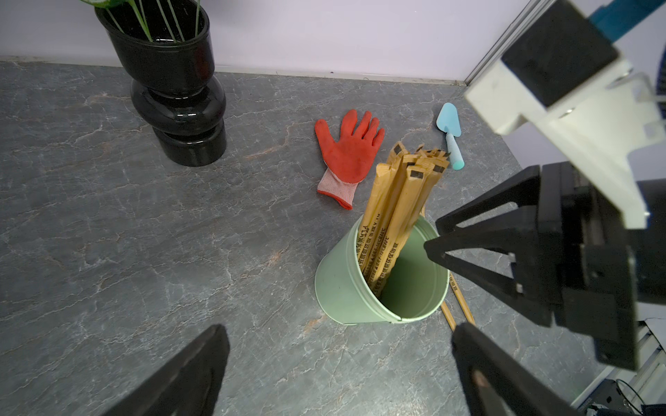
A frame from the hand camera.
Q: Locate the red work glove relative to the gripper fingertips. Express the answer as x, y, z in cm on the camera axes x right, y up, z backward.
A: (2.8, 14.3, -35.7)
Q: Where does the vase lie, in cm, relative to the point between the gripper's closed fingertips? Use camera axes x right, y up, z backward.
A: (-18.1, 16.5, -17.5)
